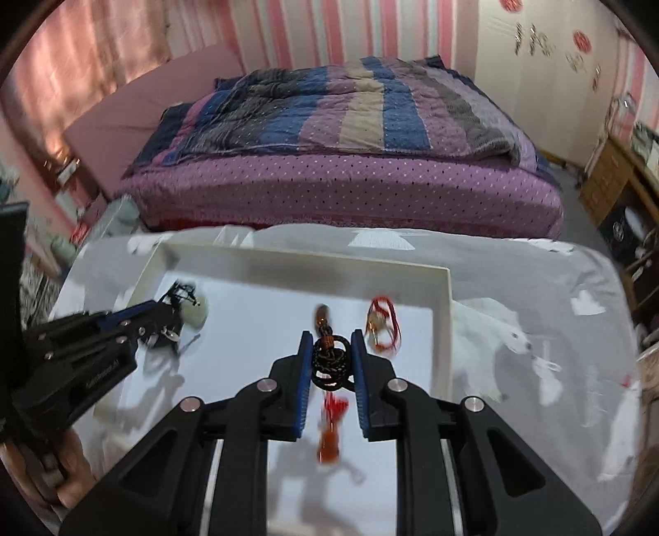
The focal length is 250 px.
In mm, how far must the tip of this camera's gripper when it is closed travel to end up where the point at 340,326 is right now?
99

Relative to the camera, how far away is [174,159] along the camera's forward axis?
995 mm

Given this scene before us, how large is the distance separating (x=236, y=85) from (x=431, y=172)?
4.804 ft

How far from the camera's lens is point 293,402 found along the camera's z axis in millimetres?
70

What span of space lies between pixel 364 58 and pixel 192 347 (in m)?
2.593

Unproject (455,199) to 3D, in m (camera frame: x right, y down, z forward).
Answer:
(0.434, -0.248, 0.780)

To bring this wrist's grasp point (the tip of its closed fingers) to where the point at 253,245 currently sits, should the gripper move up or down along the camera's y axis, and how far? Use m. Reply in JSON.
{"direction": "up", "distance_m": 0.065}

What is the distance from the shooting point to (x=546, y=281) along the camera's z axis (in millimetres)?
221

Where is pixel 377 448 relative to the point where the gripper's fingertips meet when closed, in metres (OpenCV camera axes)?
(0.037, 0.106, 0.036)

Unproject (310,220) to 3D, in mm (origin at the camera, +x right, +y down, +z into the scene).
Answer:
(-76, -197, 978)

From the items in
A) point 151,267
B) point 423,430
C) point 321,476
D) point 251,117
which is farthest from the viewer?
point 251,117

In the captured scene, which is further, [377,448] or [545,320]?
[545,320]

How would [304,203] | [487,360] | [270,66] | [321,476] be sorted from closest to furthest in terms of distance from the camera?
[321,476], [487,360], [304,203], [270,66]

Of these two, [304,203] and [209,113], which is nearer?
[304,203]

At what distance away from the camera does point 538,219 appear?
72.8cm

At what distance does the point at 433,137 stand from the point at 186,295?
2.974 feet

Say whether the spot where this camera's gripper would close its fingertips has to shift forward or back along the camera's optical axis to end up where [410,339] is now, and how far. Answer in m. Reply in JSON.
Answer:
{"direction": "forward", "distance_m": 0.084}

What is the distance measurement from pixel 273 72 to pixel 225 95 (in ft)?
1.110

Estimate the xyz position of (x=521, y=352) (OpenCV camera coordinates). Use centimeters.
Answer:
(18.5, 7.9, 18.6)

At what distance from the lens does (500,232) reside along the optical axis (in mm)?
830

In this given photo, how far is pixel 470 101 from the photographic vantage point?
1.002 meters

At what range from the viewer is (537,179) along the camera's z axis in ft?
2.250

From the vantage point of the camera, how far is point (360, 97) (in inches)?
41.88

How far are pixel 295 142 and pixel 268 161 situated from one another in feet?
0.410

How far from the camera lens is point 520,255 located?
247mm

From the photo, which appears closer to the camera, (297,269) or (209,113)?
(297,269)

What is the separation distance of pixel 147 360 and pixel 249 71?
2.949 m
